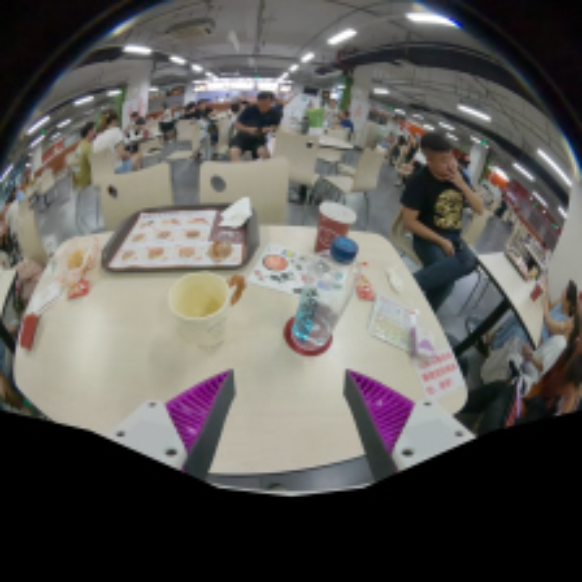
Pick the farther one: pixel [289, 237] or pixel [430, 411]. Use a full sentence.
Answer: Measured from the camera, the farther of pixel [289, 237] and pixel [430, 411] is pixel [289, 237].
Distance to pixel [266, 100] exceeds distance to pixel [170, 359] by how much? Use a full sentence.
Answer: Pixel [266, 100] is farther from the camera than pixel [170, 359] by 147.2cm.
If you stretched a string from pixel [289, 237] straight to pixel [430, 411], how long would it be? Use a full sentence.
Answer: Taking depth into account, pixel [289, 237] and pixel [430, 411] are 57.2cm apart.
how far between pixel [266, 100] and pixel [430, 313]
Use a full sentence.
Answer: The estimated distance from pixel [430, 313] to pixel [266, 100] is 258.0cm.
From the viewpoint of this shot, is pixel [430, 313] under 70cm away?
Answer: yes
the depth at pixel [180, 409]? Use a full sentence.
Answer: Looking through the camera, pixel [180, 409] is about 9.0cm away.
